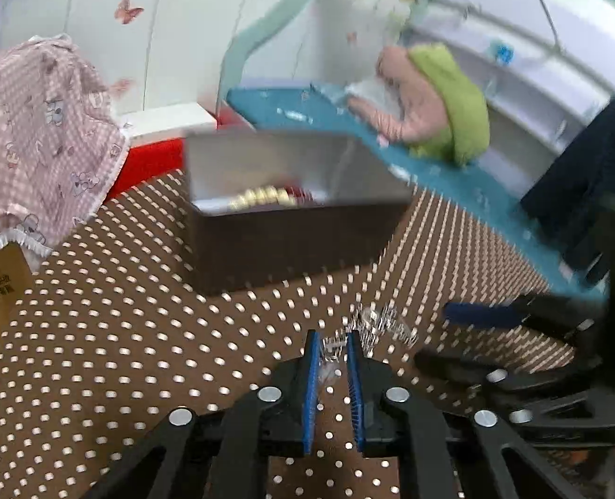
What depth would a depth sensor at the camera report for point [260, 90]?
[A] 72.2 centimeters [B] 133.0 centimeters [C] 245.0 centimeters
[B] 133.0 centimeters
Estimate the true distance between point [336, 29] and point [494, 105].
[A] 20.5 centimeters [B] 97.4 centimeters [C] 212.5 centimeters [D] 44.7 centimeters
[B] 97.4 centimeters
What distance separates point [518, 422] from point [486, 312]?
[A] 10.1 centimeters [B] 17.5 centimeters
[A] 10.1 centimeters
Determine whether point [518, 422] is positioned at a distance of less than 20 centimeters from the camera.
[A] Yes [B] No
[A] Yes
